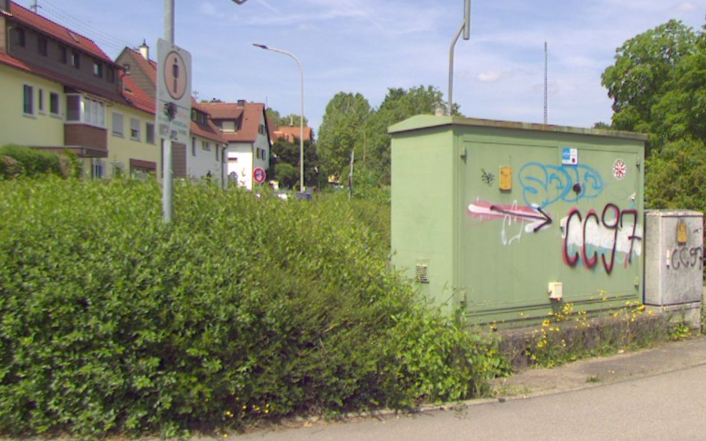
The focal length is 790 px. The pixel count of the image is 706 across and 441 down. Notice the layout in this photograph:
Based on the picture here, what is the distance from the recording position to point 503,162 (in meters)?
7.07

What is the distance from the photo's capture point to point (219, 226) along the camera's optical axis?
524 cm

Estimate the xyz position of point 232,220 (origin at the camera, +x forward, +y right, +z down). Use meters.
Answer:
(5.47, -0.81, 0.00)

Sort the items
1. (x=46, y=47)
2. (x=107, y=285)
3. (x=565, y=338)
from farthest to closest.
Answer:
(x=46, y=47), (x=565, y=338), (x=107, y=285)

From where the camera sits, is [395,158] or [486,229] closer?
[486,229]

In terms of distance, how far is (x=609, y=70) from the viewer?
2636 inches

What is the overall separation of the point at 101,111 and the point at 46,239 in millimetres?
37822

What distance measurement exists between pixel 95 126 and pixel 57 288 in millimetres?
37276

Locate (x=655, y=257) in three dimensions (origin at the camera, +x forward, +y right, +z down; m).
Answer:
(8.52, 3.31, 0.39)

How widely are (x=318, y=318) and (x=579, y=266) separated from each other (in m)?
3.58

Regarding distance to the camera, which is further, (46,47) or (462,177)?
(46,47)

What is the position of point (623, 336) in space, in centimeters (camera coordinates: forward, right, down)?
(771, 268, 111)

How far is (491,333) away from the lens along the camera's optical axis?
22.3 ft

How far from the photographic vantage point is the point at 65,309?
4.59 metres

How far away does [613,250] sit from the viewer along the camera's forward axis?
7.92 meters

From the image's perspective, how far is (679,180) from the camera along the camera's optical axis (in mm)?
18739

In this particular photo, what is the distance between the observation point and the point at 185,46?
5.25 metres

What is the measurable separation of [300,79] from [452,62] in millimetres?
29987

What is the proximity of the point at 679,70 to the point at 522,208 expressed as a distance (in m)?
56.9

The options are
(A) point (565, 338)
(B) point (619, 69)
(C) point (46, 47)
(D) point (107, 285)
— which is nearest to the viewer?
(D) point (107, 285)

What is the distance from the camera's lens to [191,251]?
16.5ft

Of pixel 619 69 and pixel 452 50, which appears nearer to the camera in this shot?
pixel 452 50

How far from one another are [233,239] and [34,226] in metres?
1.23
